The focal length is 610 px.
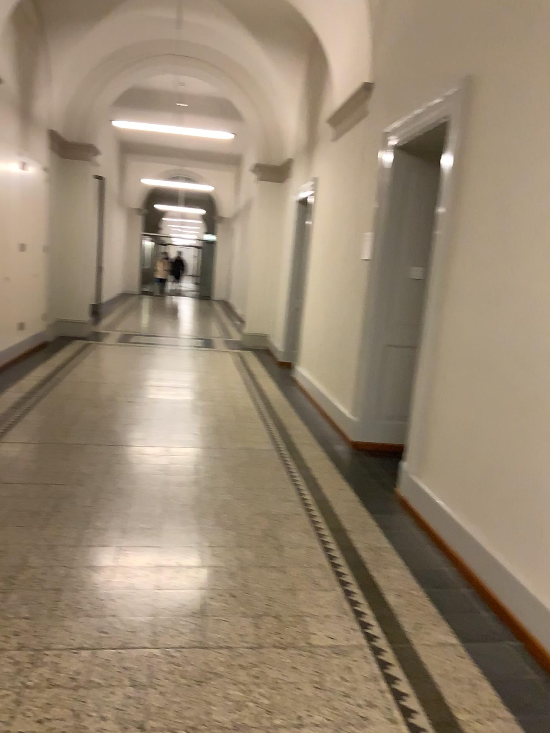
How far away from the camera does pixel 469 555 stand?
2.95 m

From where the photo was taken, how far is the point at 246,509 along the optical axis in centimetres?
349

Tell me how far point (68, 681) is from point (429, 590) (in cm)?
158

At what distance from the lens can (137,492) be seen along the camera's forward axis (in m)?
3.60

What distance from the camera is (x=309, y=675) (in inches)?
83.8

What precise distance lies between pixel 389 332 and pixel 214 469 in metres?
1.75

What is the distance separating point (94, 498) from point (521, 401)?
234cm

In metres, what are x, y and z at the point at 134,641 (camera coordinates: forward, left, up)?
(2.23, 0.51, -1.04)

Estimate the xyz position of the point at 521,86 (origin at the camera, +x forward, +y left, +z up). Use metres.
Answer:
(2.91, -1.19, 1.31)

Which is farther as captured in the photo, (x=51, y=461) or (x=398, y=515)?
(x=51, y=461)

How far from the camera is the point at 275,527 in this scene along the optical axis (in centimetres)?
330

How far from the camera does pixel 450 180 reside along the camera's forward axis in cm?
374

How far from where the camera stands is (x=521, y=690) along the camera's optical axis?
2146mm

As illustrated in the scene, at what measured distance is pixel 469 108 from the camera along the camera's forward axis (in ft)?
11.4

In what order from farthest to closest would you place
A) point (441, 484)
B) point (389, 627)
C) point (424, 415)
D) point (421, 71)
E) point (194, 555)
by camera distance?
point (421, 71) → point (424, 415) → point (441, 484) → point (194, 555) → point (389, 627)

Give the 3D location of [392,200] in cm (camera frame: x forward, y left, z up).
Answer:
(466, -91, 121)

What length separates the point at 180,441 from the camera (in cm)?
466

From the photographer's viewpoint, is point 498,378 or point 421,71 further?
point 421,71

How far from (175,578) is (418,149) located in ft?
11.3

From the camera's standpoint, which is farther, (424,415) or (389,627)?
(424,415)

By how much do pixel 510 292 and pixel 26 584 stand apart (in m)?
2.52

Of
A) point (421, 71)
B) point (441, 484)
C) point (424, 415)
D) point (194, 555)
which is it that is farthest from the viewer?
point (421, 71)

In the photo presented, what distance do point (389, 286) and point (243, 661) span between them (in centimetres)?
319
